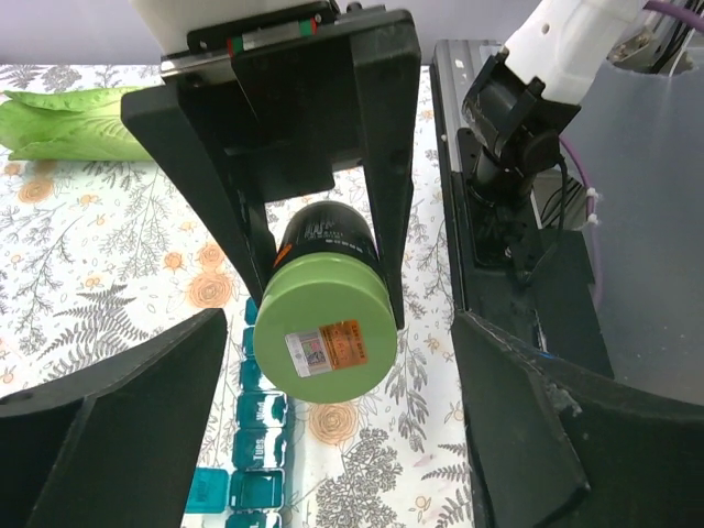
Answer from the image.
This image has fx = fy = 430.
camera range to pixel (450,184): 19 inches
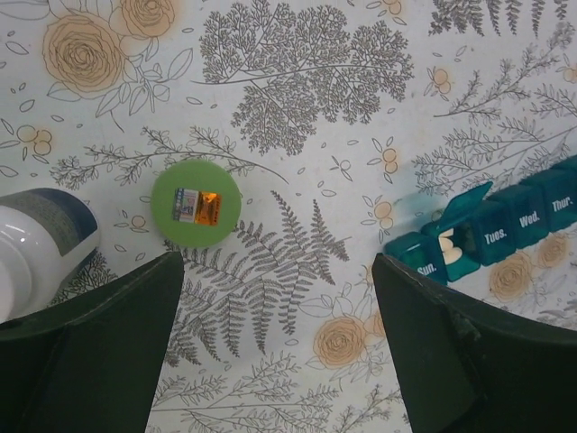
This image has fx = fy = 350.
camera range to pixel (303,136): 9 inches
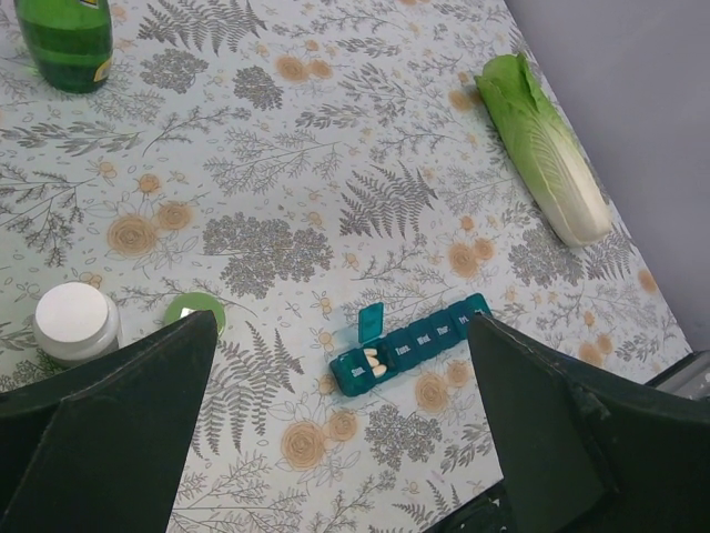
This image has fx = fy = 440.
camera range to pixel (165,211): 16 inches
